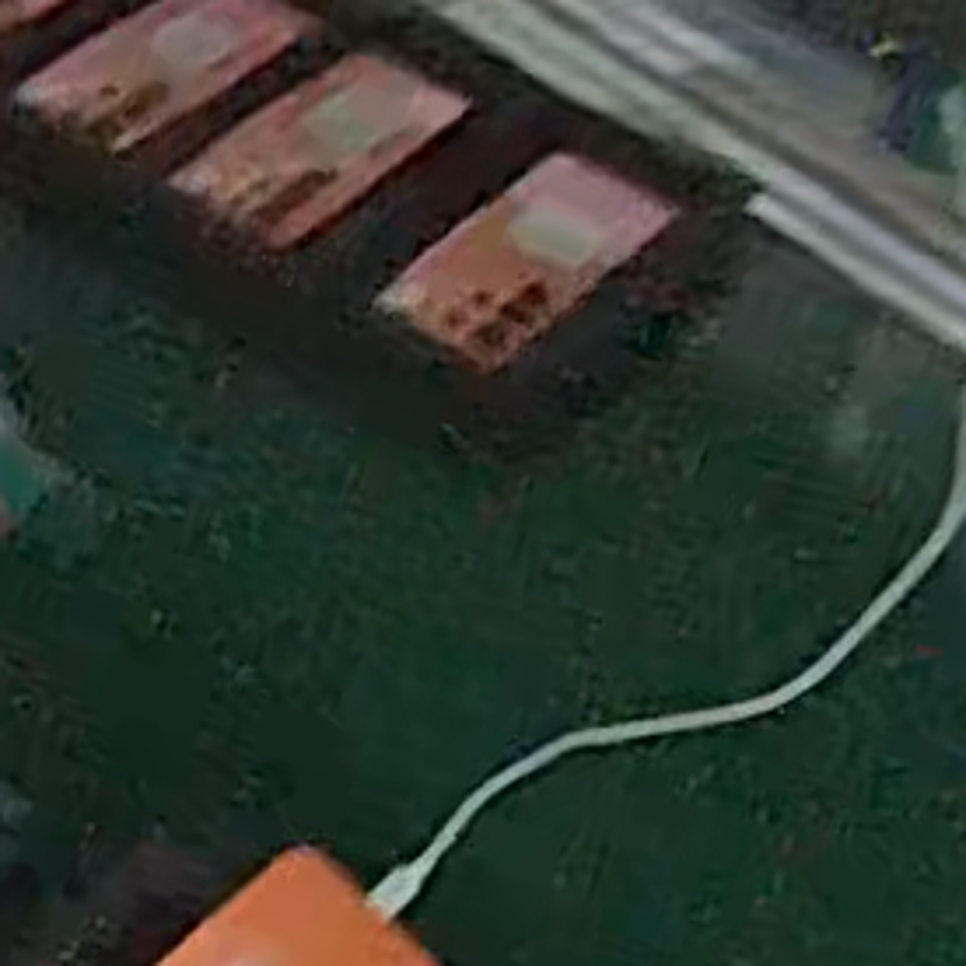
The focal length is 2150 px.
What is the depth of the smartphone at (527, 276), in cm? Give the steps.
Edges: (427, 341), (622, 176)
Actual span parallel to the image plane ≈ 12.7 cm
Apparent span = √((622 − 427)² + (341 − 176)²) = 255 px
Depth = focal length × actual span ÷ apparent span = 2150 × 12.7 ÷ 255 = 107.1 cm
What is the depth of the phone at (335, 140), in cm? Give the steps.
Edges: (215, 222), (418, 72)
Actual span parallel to the image plane ≈ 13.1 cm
Apparent span = √((418 − 215)² + (222 − 72)²) = 252 px
Depth = focal length × actual span ÷ apparent span = 2150 × 13.1 ÷ 252 = 111.8 cm
